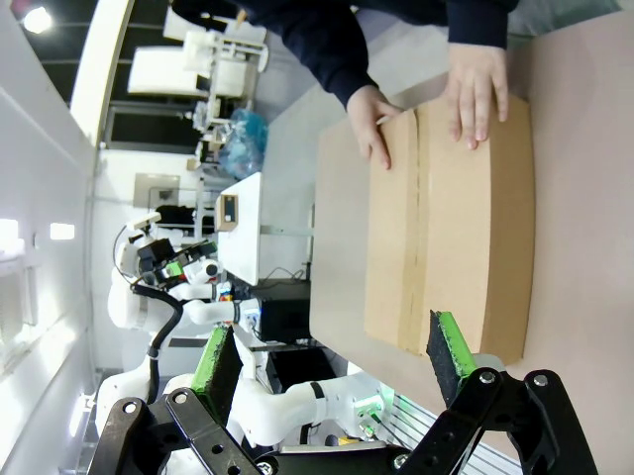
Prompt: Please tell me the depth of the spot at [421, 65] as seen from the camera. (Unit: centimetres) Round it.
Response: Close to 177 cm.

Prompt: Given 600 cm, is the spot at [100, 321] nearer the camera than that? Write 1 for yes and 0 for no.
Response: 1

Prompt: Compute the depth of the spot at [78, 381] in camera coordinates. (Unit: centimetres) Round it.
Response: Roughly 306 cm from the viewpoint.

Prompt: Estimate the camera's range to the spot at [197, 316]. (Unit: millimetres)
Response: About 1765 mm.

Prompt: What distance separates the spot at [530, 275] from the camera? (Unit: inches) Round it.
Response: About 16 in from the camera.

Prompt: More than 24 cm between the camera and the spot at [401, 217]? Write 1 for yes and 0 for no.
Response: 1

